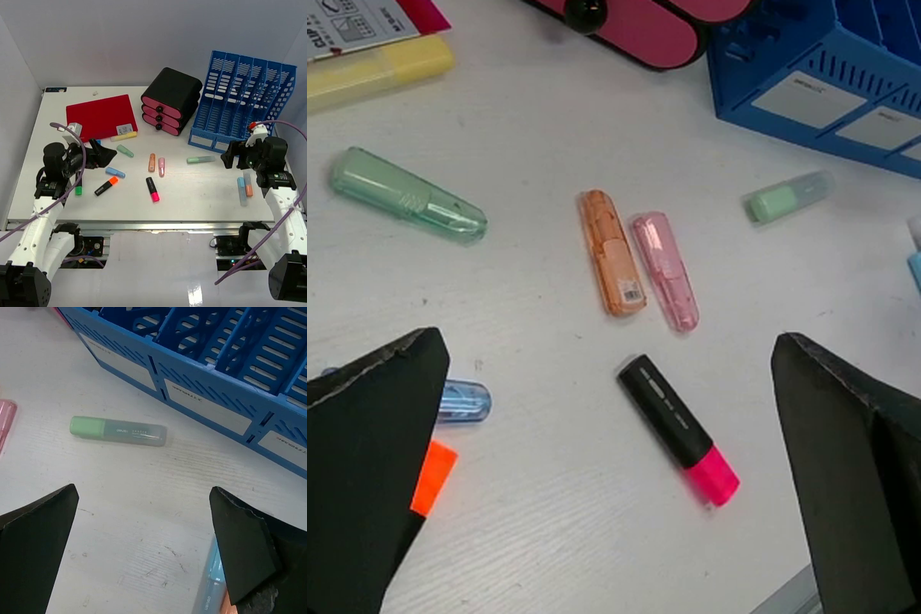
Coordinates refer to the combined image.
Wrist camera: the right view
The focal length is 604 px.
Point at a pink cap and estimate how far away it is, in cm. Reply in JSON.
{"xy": [712, 477], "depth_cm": 37.4}
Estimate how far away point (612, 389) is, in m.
0.372
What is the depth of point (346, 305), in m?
0.302
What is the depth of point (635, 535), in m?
0.351
